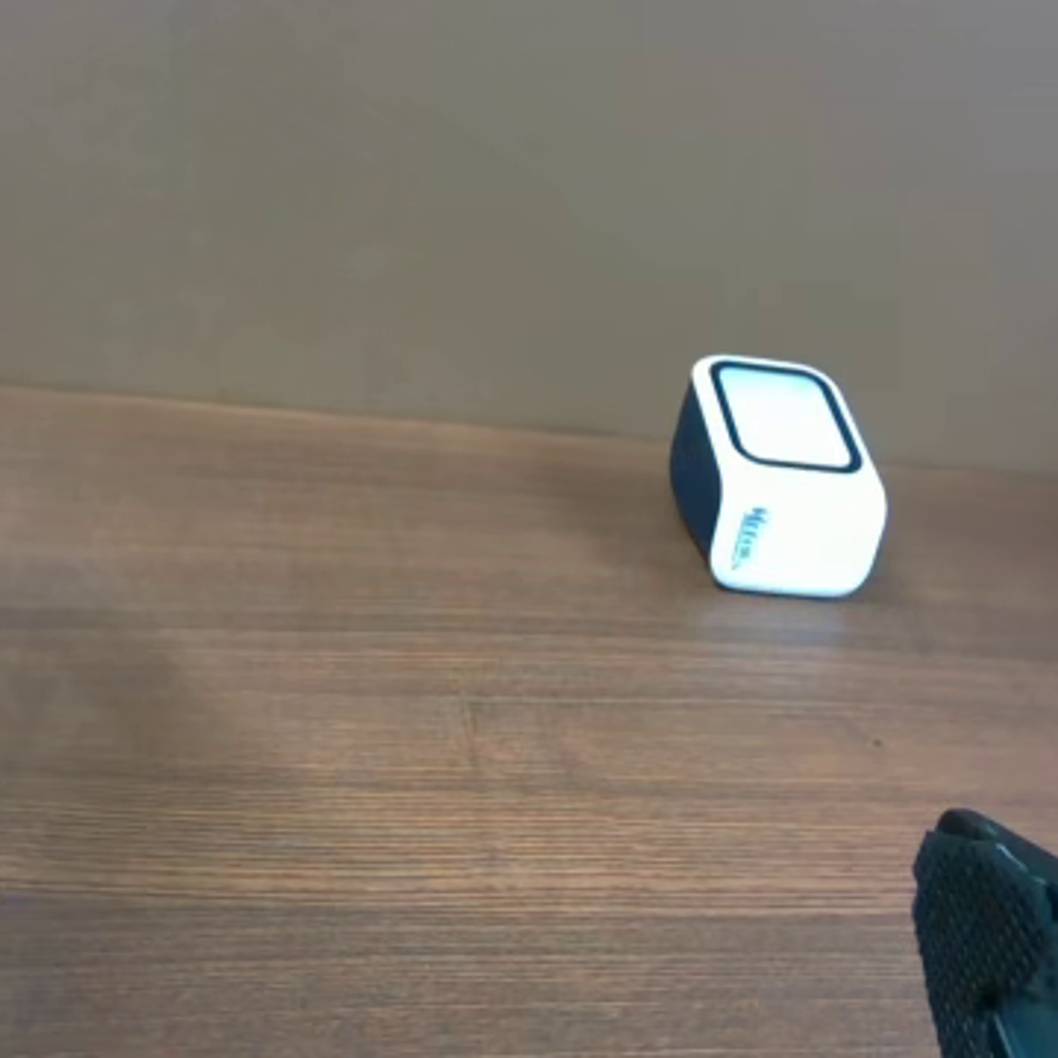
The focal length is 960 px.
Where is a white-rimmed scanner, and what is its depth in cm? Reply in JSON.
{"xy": [777, 489], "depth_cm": 47.8}
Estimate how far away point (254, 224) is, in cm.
57.1
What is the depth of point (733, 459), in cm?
48.7
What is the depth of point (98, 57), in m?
0.520
